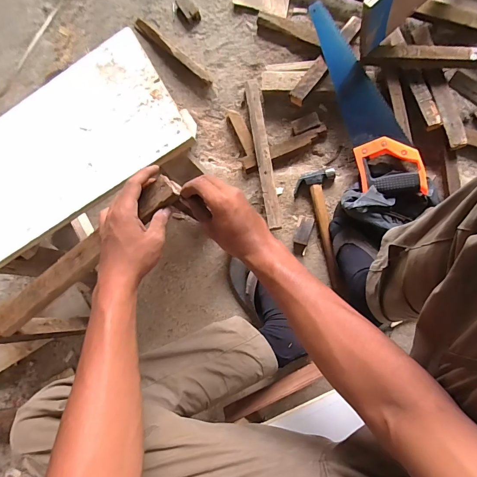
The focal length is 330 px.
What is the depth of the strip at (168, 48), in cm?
75.3
